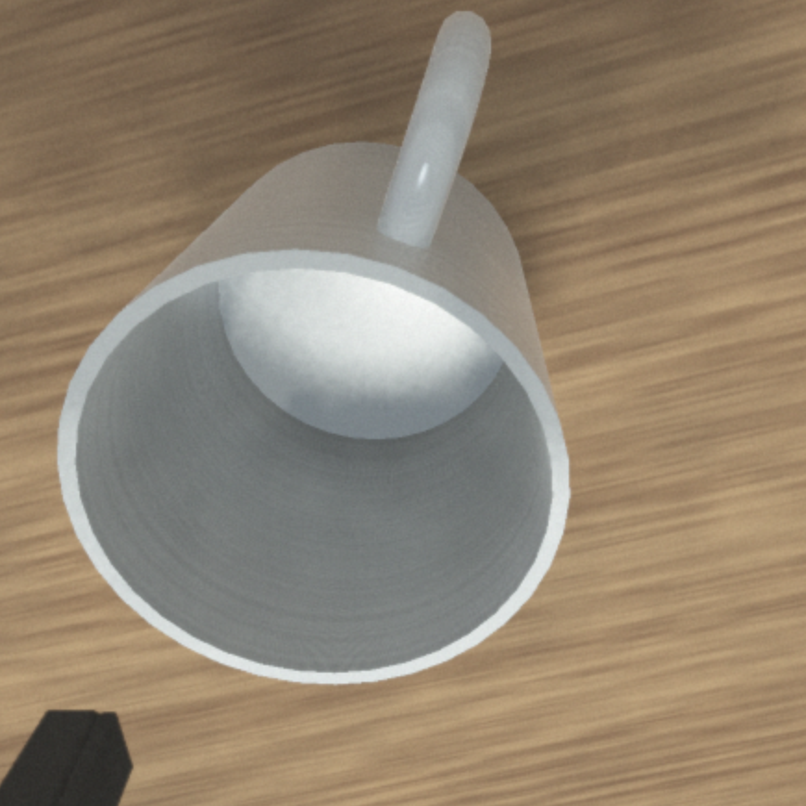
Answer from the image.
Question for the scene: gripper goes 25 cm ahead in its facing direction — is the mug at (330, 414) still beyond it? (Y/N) N
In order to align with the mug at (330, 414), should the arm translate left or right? left
